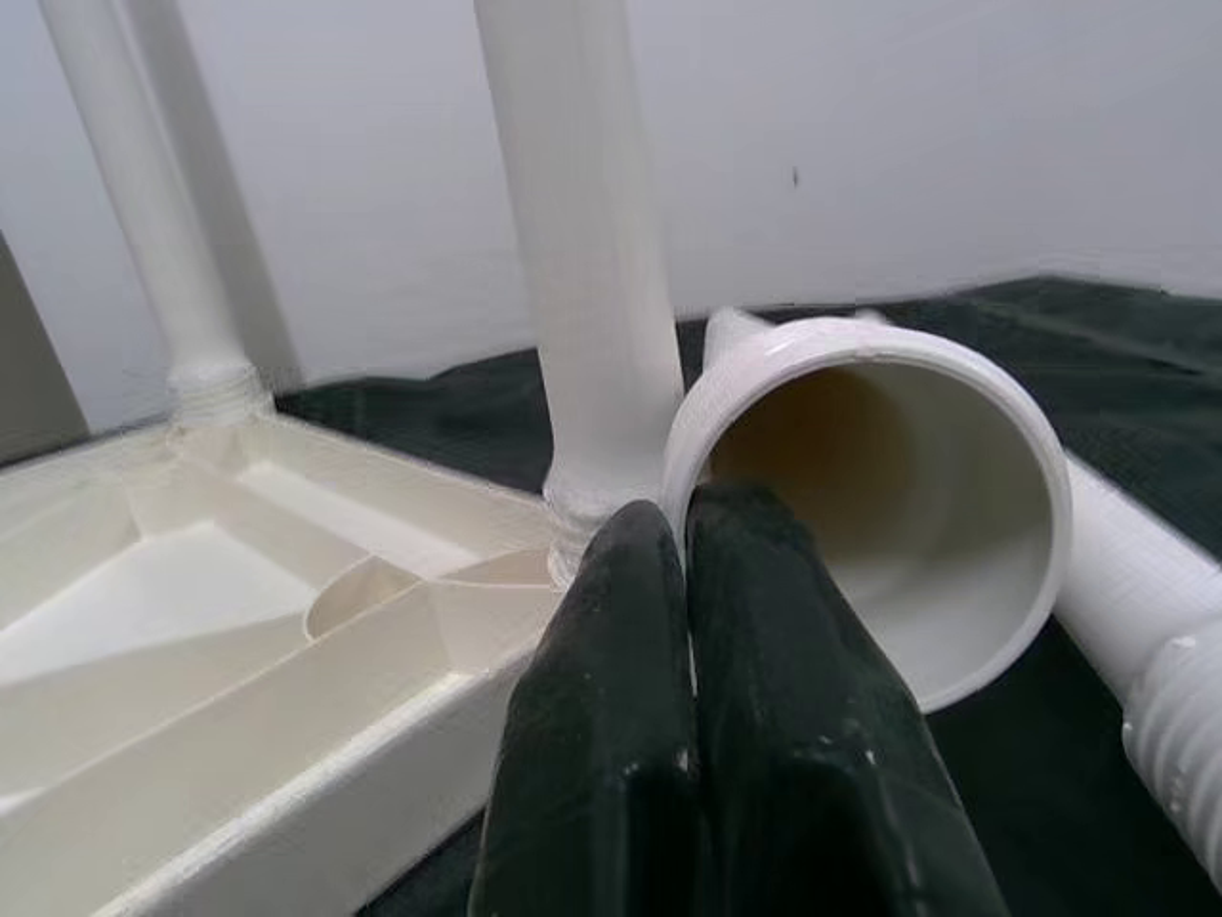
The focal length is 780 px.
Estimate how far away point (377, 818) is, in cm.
15.1
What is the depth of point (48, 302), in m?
0.45
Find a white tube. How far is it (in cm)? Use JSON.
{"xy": [214, 381], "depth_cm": 44.3}
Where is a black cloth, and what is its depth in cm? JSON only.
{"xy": [1121, 362], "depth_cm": 35.7}
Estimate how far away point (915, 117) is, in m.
0.47
